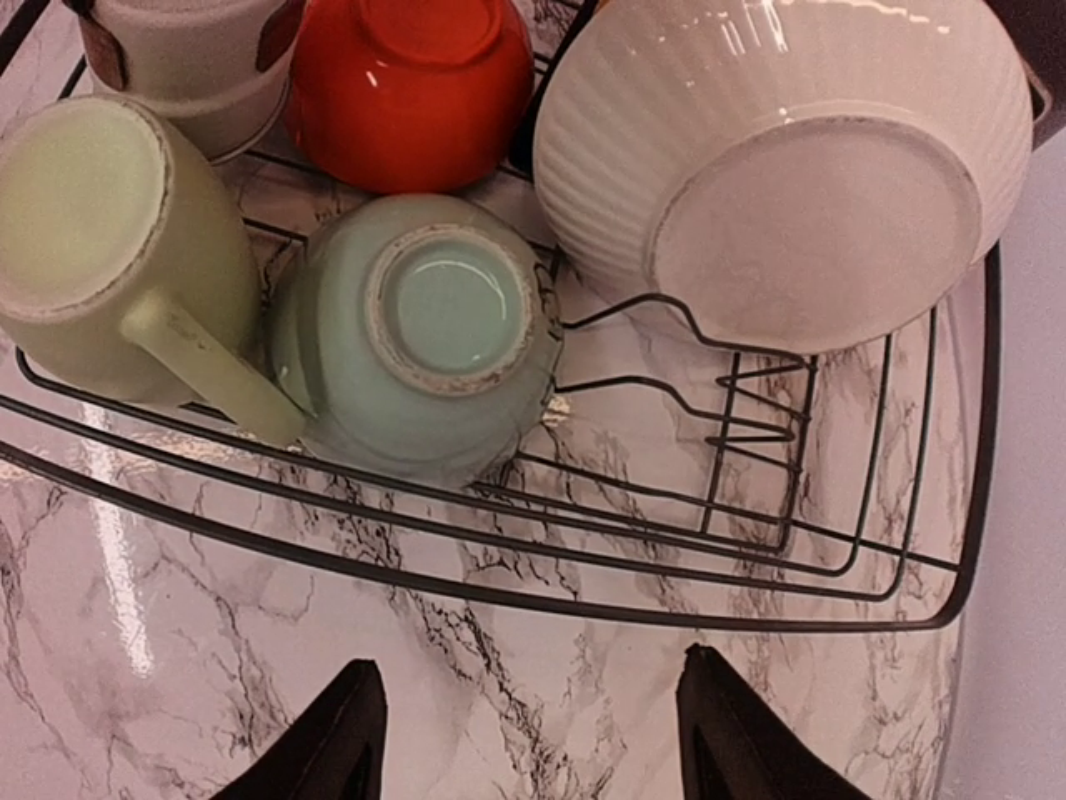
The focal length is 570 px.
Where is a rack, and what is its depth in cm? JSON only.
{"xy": [657, 504], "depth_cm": 27.3}
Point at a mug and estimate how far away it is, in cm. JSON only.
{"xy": [417, 334], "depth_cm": 16.7}
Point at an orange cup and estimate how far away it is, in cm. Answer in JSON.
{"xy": [408, 99], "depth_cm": 18.3}
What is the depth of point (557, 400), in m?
0.261
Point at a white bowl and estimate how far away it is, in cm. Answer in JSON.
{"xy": [797, 167], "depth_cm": 14.3}
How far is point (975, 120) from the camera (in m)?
0.121
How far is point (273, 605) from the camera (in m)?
0.219
